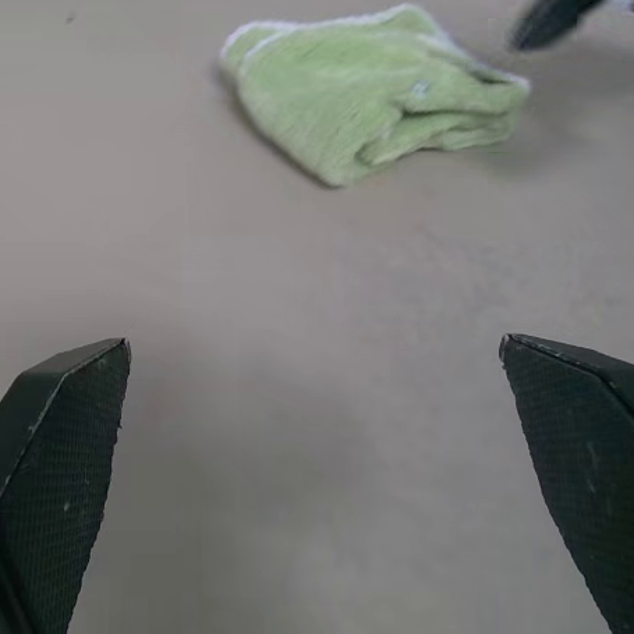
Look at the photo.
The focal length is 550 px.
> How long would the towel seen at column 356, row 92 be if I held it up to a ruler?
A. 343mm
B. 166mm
B
